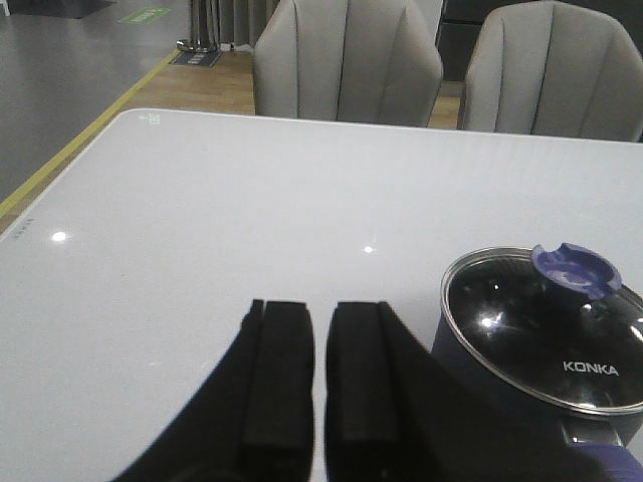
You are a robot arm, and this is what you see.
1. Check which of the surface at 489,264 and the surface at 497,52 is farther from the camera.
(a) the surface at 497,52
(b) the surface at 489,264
a
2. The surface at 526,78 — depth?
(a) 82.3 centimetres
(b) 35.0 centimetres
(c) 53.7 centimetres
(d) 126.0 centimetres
d
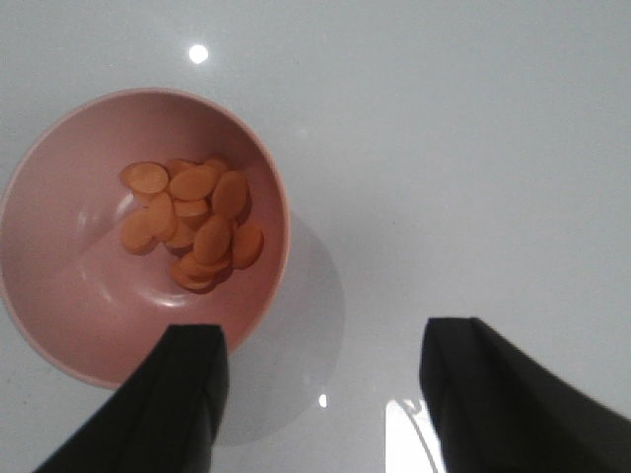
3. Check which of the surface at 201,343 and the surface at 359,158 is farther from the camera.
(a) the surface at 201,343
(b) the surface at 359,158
b
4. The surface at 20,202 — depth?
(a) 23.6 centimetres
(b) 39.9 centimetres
a
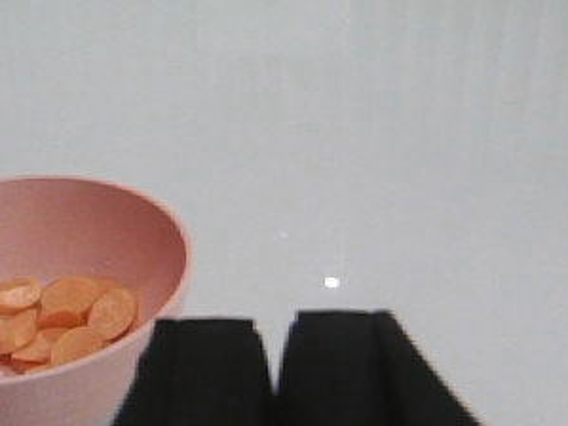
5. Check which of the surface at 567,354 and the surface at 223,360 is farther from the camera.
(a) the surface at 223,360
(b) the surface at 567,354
b
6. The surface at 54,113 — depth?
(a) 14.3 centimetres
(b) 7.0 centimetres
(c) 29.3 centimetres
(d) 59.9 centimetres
d
